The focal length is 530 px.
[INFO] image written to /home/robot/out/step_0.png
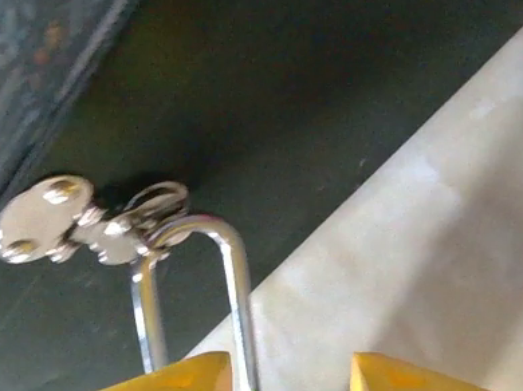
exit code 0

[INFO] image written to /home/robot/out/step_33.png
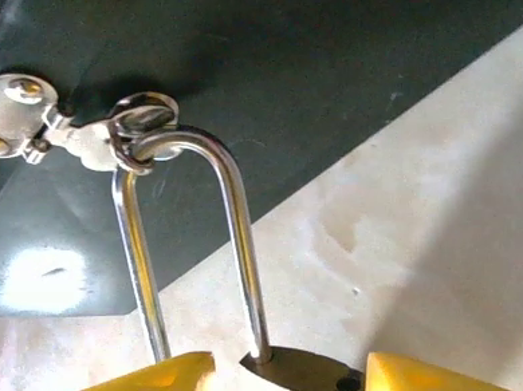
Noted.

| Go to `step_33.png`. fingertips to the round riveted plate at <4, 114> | left by 4.7 cm, then up by 4.5 cm, then forward by 1.1 cm |
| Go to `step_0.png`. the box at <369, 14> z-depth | 9.0 cm |
